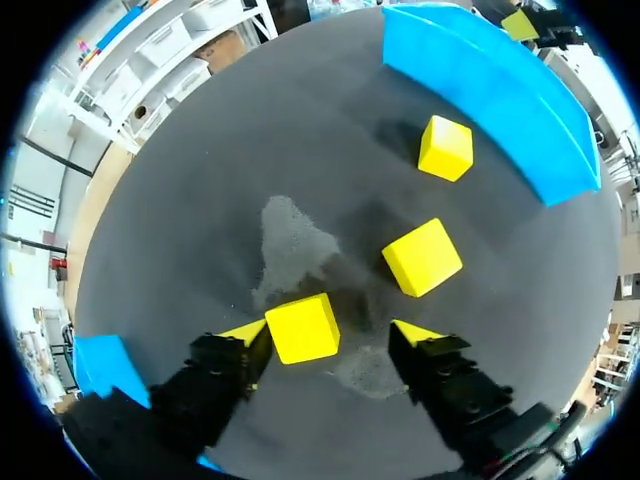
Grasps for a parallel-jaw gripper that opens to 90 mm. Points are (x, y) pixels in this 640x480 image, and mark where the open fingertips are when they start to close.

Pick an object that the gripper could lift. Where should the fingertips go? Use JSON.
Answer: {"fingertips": [[270, 332], [352, 310]]}

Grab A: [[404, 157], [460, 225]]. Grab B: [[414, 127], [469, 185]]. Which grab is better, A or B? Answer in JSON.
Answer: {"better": "B", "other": "slips"}

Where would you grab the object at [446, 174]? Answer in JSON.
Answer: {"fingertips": [[406, 143], [471, 167]]}

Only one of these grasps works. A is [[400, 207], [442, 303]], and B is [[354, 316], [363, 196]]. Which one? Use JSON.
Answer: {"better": "A", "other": "slips"}

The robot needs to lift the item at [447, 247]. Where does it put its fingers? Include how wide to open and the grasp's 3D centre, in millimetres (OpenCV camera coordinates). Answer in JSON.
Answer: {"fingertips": [[407, 219], [422, 300]], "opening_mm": 51, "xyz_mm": [51, 9, 119]}

